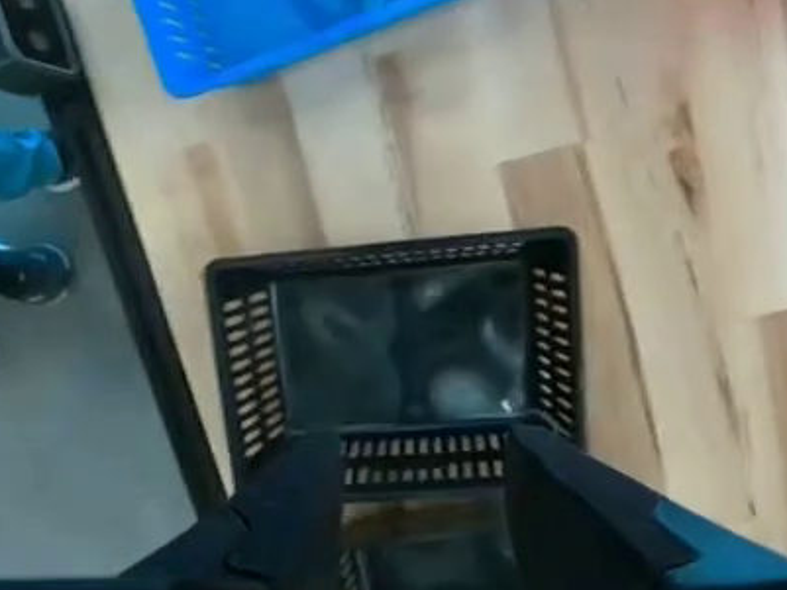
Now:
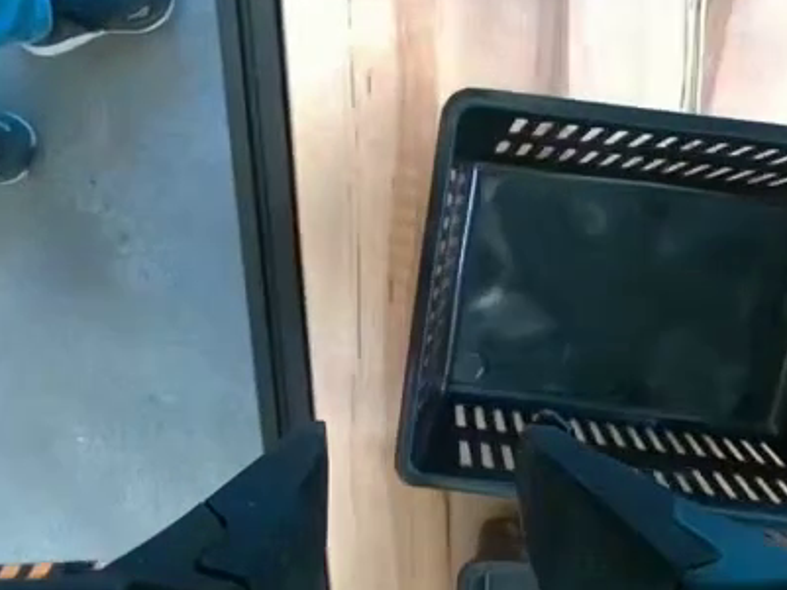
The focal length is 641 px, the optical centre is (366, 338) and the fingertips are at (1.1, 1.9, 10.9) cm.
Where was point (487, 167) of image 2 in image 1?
[278, 280]
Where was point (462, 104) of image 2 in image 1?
[213, 269]
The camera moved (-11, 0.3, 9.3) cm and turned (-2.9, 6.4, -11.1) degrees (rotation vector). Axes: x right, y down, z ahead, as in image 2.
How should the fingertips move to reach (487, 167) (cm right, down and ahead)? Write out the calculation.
Same point in image 1: (278, 280)
Lens distortion: small
Corrected for the turn = (278, 280) rotated by (2.9, -6.4, 11.1) degrees = (220, 222)
Shift in x = 220 − 487 = -267 px
Pixels from centre = 220 − 366 = -146 px
Depth = (focal length × move right − pixels from centre × move ahead) / shift = (641 × (-11) − (-146) × 9.3) / (-267) = (-7051 − (-1357.8)) / (-267) = -5693.2 / (-267) = 21.3 cm
Right of the camera = (x − centre x) × depth / focal length = (487 − 366) × 21.3 / 641 = 4.0 cm
Down from the camera = (y − centre y) × depth / focal length = (167 − 338) × 21.3 / 641 = -5.7 cm
From the fingertips = (right, down, depth) − fingertips = (4.0, -5.7, 21.3) − (1.1, 1.9, 10.9) = (2.9, -7.6, 10.4) cm
Between the fingers? no
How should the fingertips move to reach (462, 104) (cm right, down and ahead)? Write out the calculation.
Same point in image 1: (213, 269)
Lens distortion: small
Corrected for the turn = (213, 269) rotated by (2.9, -6.4, 11.1) degrees = (154, 197)
Shift in x = 154 − 462 = -308 px
Pixels from centre = 154 − 366 = -212 px
Depth = (focal length × move right − pixels from centre × move ahead) / shift = (641 × (-11) − (-212) × 9.3) / (-308) = (-7051 − (-1971.6)) / (-308) = -5079.4 / (-308) = 16.5 cm
Right of the camera = (x − centre x) × depth / focal length = (462 − 366) × 16.5 / 641 = 2.5 cm
Down from the camera = (y − centre y) × depth / focal length = (104 − 338) × 16.5 / 641 = -6.0 cm
From the fingertips = (right, down, depth) − fingertips = (2.5, -6.0, 16.5) − (1.1, 1.9, 10.9) = (1.4, -7.9, 5.6) cm
Between the fingers? no
